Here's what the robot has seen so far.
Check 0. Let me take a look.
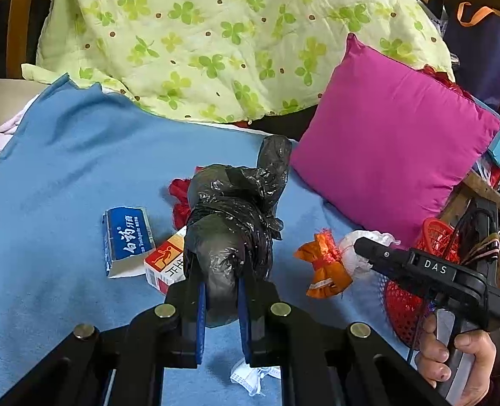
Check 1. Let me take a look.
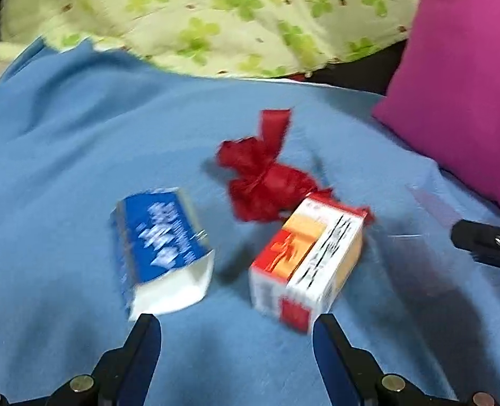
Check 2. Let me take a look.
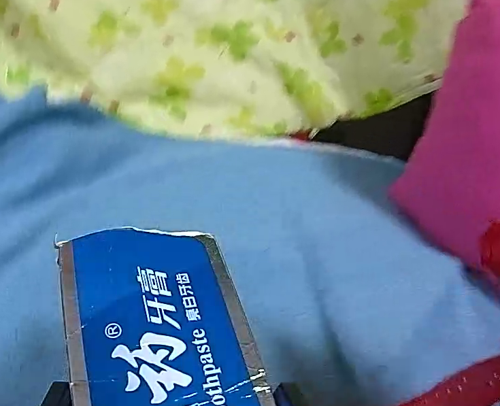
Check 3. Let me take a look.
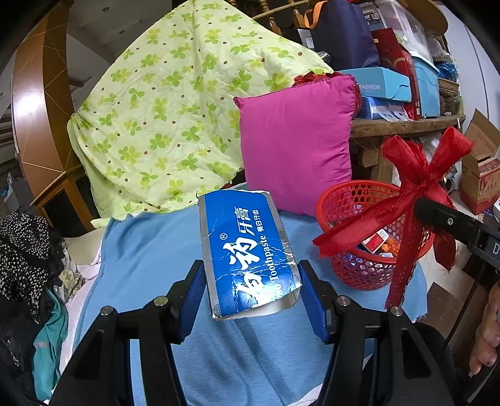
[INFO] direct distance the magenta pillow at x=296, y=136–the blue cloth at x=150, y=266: 56.2 cm
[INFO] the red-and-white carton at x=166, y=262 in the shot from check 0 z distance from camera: 27.3 cm
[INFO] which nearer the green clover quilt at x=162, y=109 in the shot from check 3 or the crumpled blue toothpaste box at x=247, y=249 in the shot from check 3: The crumpled blue toothpaste box
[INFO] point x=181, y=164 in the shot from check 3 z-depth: 98.4 cm
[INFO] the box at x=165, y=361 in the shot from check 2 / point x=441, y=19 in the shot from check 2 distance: 75.6 cm
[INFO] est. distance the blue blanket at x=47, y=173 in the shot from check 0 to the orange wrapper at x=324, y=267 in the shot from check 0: 47.0 cm
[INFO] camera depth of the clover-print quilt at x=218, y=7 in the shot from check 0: 76.3 cm
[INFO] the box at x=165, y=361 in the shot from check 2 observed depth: 10.6 cm
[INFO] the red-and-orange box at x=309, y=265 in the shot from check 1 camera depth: 19.1 cm
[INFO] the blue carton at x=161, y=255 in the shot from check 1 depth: 20.4 cm
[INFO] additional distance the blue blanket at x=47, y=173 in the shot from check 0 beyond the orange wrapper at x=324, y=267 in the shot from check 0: 8.7 cm
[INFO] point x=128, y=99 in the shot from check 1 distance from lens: 49.1 cm
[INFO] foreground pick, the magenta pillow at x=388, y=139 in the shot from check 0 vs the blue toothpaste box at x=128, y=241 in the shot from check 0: The blue toothpaste box
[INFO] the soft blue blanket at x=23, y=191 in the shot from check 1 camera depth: 29.0 cm
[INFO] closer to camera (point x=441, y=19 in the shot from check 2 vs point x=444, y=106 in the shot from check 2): Point x=444, y=106 in the shot from check 2
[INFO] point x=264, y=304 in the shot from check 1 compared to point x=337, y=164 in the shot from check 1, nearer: Point x=264, y=304 in the shot from check 1
